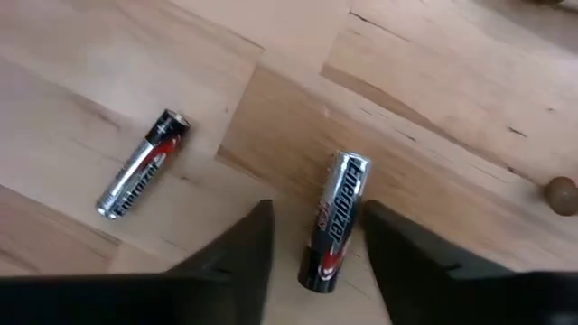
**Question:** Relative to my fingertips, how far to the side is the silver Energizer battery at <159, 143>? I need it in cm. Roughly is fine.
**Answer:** Laterally, the silver Energizer battery at <159, 143> lies away from the gripper tips by 5 centimetres to the left.

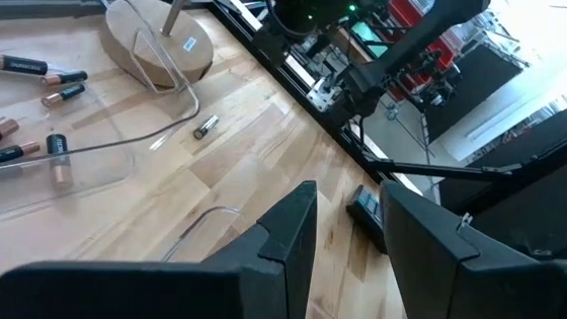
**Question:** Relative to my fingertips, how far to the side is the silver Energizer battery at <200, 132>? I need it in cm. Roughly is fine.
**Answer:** Laterally, the silver Energizer battery at <200, 132> lies away from the gripper tips by 18 centimetres to the left.

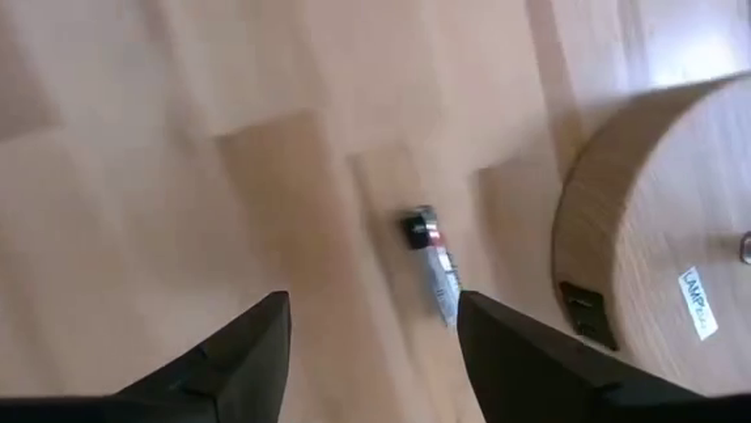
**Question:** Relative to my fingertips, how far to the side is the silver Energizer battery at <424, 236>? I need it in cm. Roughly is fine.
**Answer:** Laterally, the silver Energizer battery at <424, 236> lies away from the gripper tips by 3 centimetres to the right.

